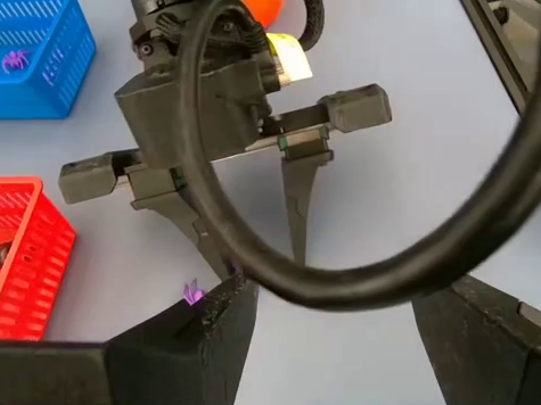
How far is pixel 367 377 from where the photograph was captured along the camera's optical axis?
203 millimetres

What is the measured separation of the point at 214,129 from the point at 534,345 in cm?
12.3

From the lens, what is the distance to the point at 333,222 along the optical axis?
9.79 inches

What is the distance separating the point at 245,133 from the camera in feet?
0.497

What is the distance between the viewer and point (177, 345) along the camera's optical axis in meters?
0.060

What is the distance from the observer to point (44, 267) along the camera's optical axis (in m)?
0.242

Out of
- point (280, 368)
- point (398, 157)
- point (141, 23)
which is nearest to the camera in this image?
point (141, 23)

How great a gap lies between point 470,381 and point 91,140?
32.5 centimetres

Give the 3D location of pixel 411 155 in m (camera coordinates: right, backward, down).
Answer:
(0.103, -0.262, -0.034)

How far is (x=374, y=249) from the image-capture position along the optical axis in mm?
235

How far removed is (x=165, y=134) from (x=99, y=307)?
163 mm

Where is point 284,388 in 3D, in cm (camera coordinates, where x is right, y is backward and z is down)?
(0.8, -20.8, 10.6)

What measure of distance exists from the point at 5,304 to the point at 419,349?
0.233 meters

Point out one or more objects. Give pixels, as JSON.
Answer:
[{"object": "small purple trinket", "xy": [194, 294]}]

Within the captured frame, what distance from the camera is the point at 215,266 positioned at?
0.226 m

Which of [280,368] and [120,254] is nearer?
[280,368]

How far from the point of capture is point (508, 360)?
5.8 cm

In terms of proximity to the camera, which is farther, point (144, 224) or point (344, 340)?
point (144, 224)
